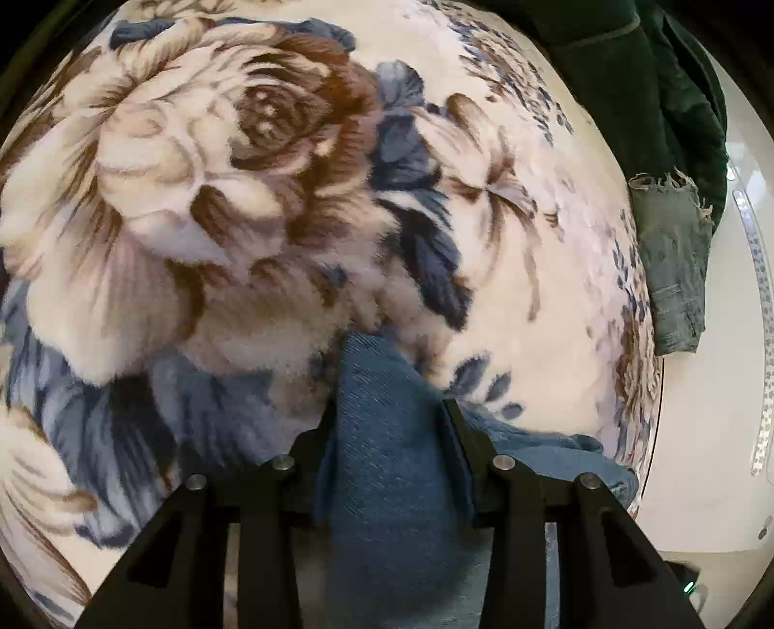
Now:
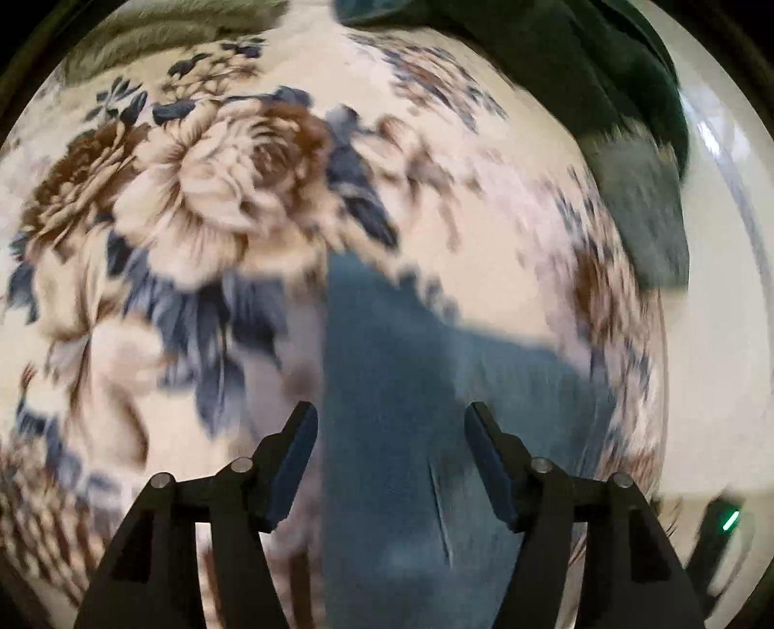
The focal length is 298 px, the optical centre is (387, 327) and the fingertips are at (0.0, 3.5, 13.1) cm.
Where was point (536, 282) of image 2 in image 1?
[596, 358]
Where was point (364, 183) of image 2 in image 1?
[429, 189]
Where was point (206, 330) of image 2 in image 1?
[131, 462]
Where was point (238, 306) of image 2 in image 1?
[187, 422]
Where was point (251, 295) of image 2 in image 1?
[211, 405]
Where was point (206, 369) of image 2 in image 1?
[143, 523]
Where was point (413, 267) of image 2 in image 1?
[485, 347]
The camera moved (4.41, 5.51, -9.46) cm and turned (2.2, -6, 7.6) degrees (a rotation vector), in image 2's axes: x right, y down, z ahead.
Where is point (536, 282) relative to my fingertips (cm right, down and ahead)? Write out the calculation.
In image 1: (596, 358)
Lens distortion: too large to triangulate
Estimated depth ≈ 28.1 cm
Right of the camera ≈ 15.5 cm
Down from the camera ≈ -4.7 cm
From the fingertips = (right, down, depth) − fingertips = (15.5, -4.7, 28.1) − (0.0, 3.5, 13.1) = (15.5, -8.2, 15.0) cm
Would closing now pinch that exact spot? no
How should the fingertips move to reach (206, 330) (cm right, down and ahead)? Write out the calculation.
In image 1: (131, 462)
Lens distortion: too large to triangulate
Estimated depth ≈ 16.2 cm
Right of the camera ≈ -11.4 cm
Down from the camera ≈ 0.2 cm
From the fingertips = (right, down, depth) − fingertips = (-11.4, 0.2, 16.2) − (0.0, 3.5, 13.1) = (-11.4, -3.3, 3.1) cm
Would closing now pinch that exact spot? no
